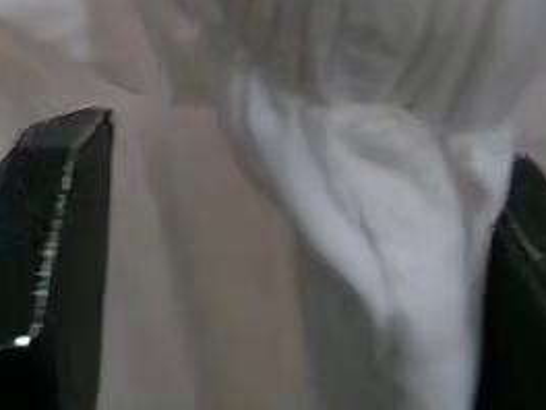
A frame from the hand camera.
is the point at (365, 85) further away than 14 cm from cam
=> no
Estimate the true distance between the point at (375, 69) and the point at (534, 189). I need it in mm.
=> about 17 mm
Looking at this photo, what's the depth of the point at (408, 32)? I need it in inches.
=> about 2.7 in
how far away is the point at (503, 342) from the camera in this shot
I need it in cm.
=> about 7.2 cm
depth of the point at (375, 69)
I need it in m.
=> about 0.071 m
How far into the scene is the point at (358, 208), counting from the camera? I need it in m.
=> about 0.070 m
